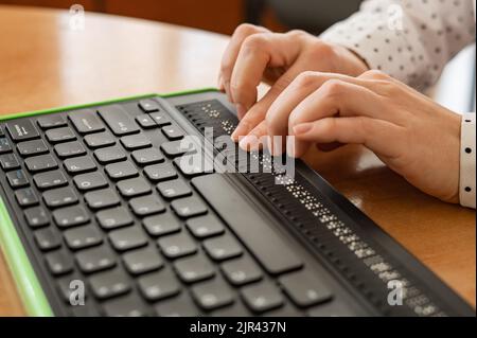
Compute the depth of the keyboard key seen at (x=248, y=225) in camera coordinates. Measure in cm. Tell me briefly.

Roughly 60.3 cm from the viewpoint.

